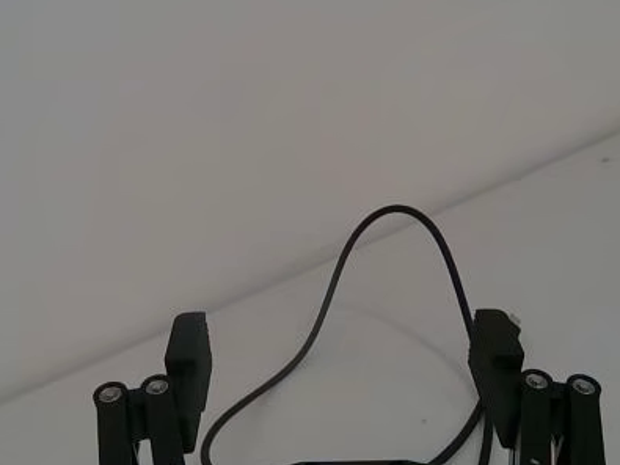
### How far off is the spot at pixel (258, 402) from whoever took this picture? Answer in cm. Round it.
36 centimeters

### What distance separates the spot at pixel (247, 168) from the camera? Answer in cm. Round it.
43 centimeters

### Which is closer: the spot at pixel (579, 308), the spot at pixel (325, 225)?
The spot at pixel (579, 308)

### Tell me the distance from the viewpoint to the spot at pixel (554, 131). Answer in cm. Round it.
58 centimeters

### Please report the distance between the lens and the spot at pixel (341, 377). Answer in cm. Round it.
37 centimeters

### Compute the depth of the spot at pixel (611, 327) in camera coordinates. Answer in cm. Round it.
37 centimeters

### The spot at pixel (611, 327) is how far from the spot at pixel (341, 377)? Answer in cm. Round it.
17 centimeters

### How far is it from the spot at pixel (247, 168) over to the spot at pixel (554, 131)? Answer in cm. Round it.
32 centimeters

